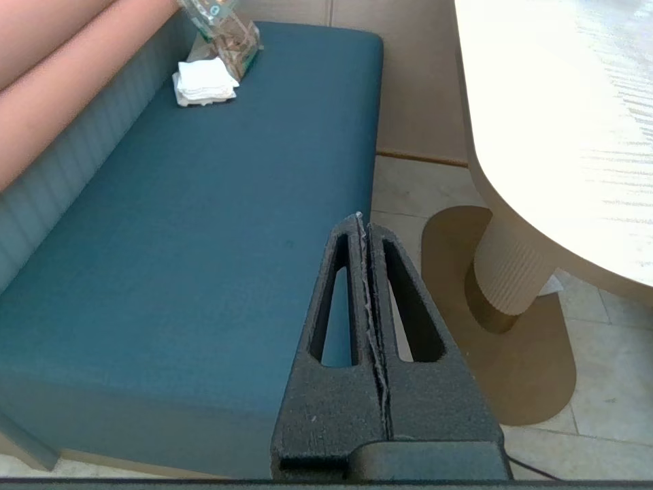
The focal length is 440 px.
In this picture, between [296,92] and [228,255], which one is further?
[296,92]

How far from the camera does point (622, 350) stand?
1251 mm

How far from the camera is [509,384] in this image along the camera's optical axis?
1.128 metres

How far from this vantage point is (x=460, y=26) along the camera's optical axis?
26.02 inches

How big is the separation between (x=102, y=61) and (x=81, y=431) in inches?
24.21

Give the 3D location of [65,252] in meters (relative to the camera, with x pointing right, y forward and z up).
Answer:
(-0.435, 0.730, -0.012)

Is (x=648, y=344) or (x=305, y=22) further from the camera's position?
(x=305, y=22)

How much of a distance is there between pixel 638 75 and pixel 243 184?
65.0cm

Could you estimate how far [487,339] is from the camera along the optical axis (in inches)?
47.82

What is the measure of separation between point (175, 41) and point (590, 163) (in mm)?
1059

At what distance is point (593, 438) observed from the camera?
1075 mm

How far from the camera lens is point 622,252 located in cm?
35.9

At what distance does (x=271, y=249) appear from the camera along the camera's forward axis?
0.756 meters

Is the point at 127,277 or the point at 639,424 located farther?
the point at 639,424

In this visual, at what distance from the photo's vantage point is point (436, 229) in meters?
1.506

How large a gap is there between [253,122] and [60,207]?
1.455 feet

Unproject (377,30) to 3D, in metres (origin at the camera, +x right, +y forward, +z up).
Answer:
(0.172, 1.513, 0.726)

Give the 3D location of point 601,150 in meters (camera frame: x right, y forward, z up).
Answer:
(0.285, 0.462, 0.097)

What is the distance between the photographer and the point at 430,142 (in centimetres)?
179.0

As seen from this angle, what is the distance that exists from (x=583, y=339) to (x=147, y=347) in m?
1.185

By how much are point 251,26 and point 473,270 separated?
0.904 meters

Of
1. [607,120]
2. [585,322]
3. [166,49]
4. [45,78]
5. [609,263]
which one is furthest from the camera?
[585,322]

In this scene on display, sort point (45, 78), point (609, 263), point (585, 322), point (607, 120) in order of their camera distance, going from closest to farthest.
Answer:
1. point (609, 263)
2. point (607, 120)
3. point (45, 78)
4. point (585, 322)
